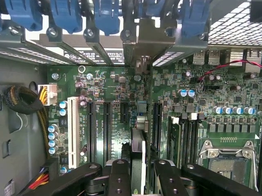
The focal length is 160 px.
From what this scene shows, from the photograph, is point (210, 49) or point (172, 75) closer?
point (210, 49)

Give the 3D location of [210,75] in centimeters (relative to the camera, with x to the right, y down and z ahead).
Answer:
(9.4, -2.9, 18.9)

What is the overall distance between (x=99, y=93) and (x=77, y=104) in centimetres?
2.9

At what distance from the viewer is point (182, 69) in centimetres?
19.8

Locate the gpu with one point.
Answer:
(138, 151)

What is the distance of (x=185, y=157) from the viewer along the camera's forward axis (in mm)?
207

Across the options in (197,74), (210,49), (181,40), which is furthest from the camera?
(197,74)

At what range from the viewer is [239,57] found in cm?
17.1

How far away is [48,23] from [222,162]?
0.784ft

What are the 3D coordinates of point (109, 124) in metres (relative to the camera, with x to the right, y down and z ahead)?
(-0.026, 0.031, 0.202)

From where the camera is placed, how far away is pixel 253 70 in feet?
0.56

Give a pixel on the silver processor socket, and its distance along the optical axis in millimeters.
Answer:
(229, 163), 209 millimeters

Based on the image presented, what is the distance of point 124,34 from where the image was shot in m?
0.09

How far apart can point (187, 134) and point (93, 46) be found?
0.16 m

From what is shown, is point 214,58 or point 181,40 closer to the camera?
point 181,40

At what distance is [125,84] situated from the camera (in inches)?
7.83

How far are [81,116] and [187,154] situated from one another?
5.62 inches

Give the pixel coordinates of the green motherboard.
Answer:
(118,86)

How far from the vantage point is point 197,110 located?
204mm

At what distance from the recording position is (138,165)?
128 millimetres
